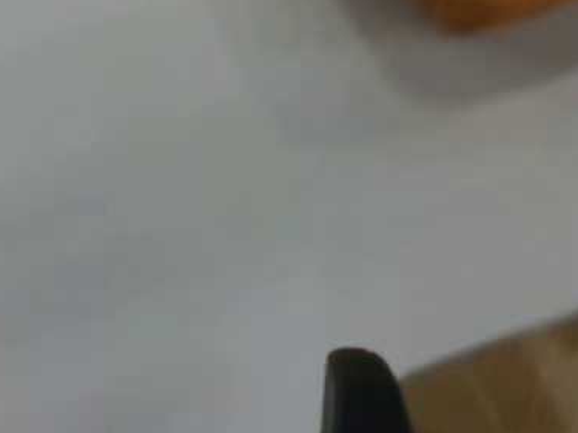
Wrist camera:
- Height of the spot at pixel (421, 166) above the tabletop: 0 cm
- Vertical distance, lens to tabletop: 43 cm
